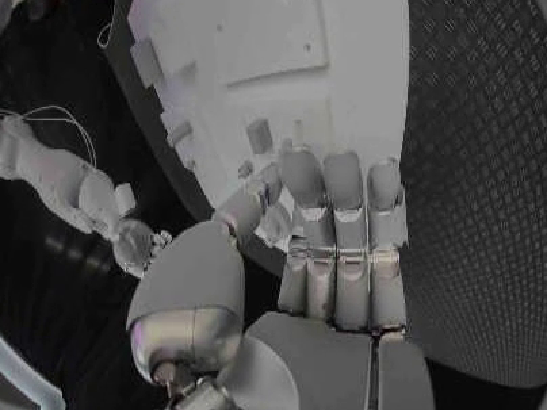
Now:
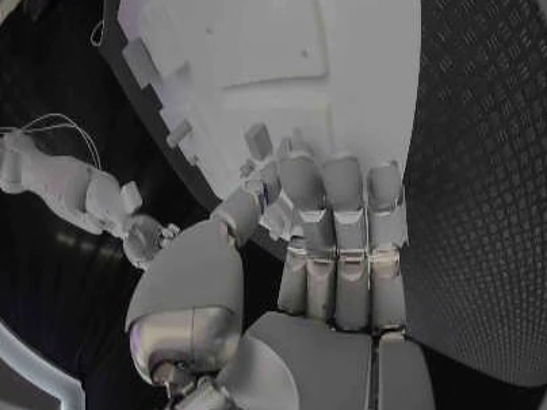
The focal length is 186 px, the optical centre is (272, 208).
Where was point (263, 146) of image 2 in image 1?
[264, 141]
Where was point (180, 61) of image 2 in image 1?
[187, 59]
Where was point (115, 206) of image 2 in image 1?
[108, 205]
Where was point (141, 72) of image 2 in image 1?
[145, 72]
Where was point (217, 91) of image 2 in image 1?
[220, 89]
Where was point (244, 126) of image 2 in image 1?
[246, 121]
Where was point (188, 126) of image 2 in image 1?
[188, 127]
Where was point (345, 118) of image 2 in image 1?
[344, 110]
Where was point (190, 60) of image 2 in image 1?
[197, 58]
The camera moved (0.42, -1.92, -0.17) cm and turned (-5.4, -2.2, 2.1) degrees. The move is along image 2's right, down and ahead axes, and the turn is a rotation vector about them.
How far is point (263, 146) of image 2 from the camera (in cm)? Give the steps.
Match in image 1: (264, 141)
Lens distortion: too large to triangulate
Depth ≈ 15.3 cm
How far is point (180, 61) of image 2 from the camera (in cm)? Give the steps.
Match in image 1: (187, 59)
Lens distortion: too large to triangulate
Depth ≈ 15.9 cm
